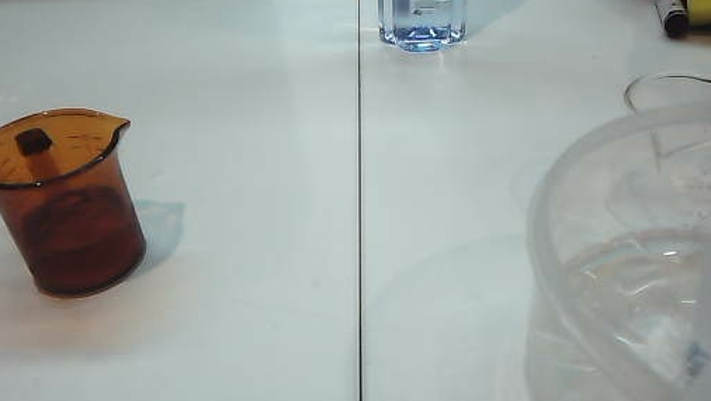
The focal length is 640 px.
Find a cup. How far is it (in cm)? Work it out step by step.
Position in the image: (59, 210)
Edges: (35, 113), (59, 297)
Span in the image = √((59 - 35)² + (297 - 113)²) = 186 px
True span ≈ 8.0 cm
Depth = focal length · true span / span in the image = 640 · 8.0 / 186 = 27.5 cm
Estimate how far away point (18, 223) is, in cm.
25.2
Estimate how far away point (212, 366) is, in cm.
24.5
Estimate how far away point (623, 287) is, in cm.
25.6
